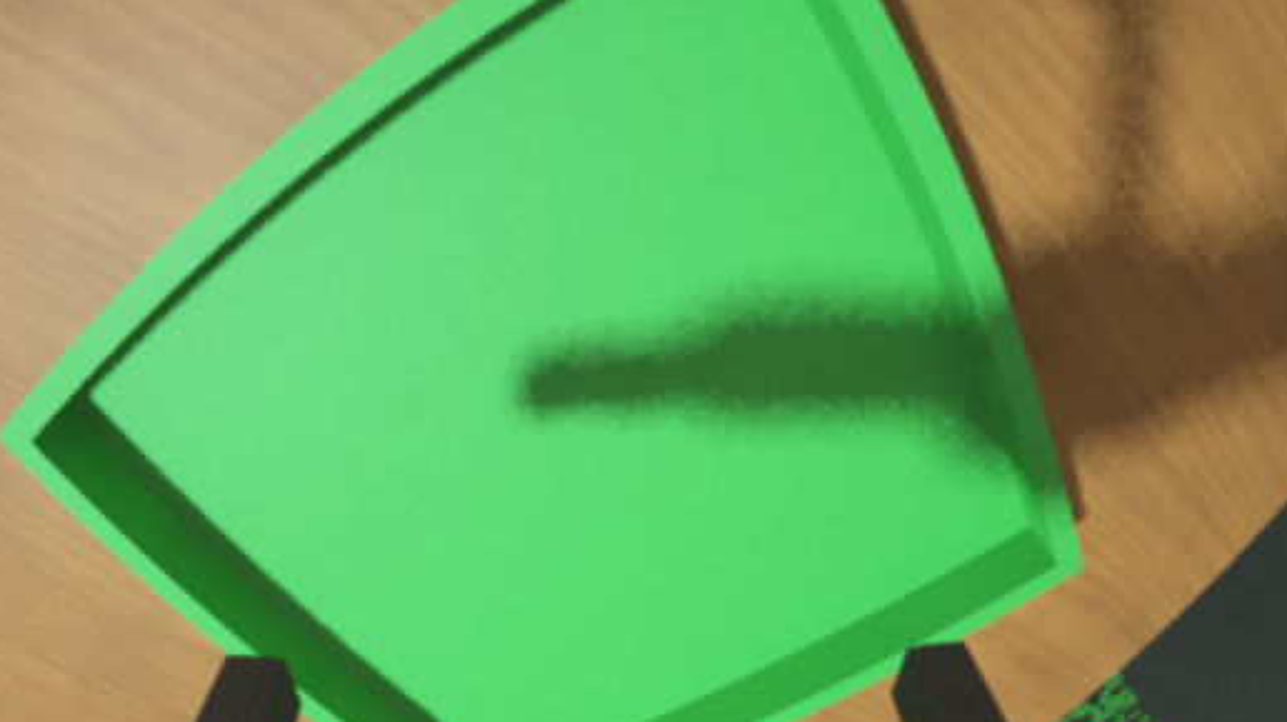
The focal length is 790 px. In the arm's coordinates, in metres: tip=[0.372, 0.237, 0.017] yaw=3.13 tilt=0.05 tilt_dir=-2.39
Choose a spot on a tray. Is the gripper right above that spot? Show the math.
Tray: pixel (581, 373)
Where the gripper would land: (579, 420)
Error right in the image: about 0.001 m
Error up in the image: about 0.012 m
Image right, in the arm's axes = (cos(yaw), sin(yaw)) = (cos(3.13), sin(3.13)) = (-1.000, 0.012)
Image up, in the arm's axes = (-sin(yaw), cos(yaw)) = (-0.012, -1.000)
Move = error right * image right + error up * image up = 0.001 * (-1.000, 0.012) + 0.012 * (-0.012, -1.000) = (-0.001, -0.012) m
New position = tip + move = (0.372, 0.237) + (-0.001, -0.012) = (0.371, 0.225) m
Length of the move = sqrt((-0.001)^2 + (-0.012)^2) = 0.012 m
Lined up (within 0.02 m)? 0.012 < 0.02, so yes
